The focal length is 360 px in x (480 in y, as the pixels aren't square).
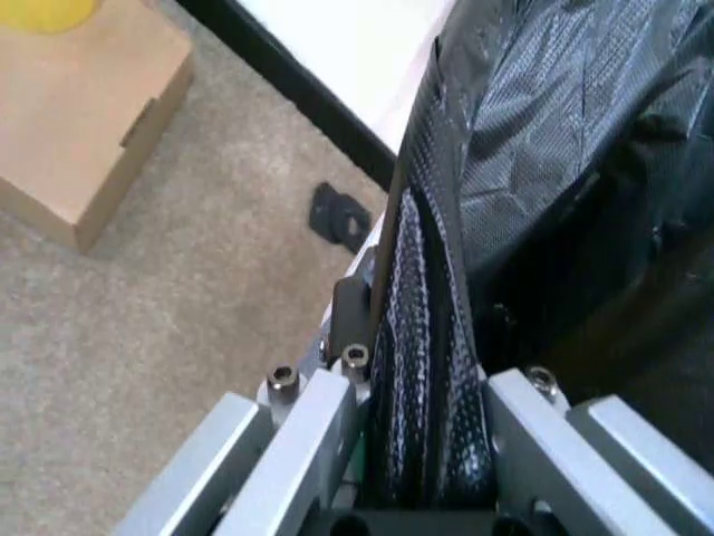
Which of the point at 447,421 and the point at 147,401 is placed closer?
the point at 447,421

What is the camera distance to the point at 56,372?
29.5 centimetres

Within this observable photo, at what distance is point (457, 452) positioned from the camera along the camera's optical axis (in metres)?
0.08

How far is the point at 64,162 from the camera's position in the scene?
0.28 meters

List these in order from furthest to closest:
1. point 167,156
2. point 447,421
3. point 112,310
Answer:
1. point 167,156
2. point 112,310
3. point 447,421

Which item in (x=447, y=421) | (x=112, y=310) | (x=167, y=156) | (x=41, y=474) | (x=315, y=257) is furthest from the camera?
(x=315, y=257)

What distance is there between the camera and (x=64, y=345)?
0.30m

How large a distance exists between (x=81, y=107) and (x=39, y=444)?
0.678 feet

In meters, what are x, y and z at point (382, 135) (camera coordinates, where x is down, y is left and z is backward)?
(-0.139, -0.037, -0.494)

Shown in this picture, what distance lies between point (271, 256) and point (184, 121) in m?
0.15

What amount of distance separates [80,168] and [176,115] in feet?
0.44

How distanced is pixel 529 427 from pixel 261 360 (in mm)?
349

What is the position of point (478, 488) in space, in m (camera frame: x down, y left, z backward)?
(0.037, -0.028, -0.080)

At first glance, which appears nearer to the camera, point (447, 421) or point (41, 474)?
point (447, 421)

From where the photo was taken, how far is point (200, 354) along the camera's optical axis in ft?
1.17

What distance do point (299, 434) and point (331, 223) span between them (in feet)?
1.39

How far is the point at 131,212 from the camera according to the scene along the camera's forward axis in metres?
0.35

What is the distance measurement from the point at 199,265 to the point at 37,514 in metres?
0.20

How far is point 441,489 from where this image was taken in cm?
8.0

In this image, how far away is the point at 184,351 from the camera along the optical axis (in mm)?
349

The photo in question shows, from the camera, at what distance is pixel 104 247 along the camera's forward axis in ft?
1.10

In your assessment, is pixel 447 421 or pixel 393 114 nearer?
pixel 447 421

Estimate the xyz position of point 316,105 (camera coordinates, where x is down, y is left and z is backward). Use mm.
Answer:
(-166, 52, -482)
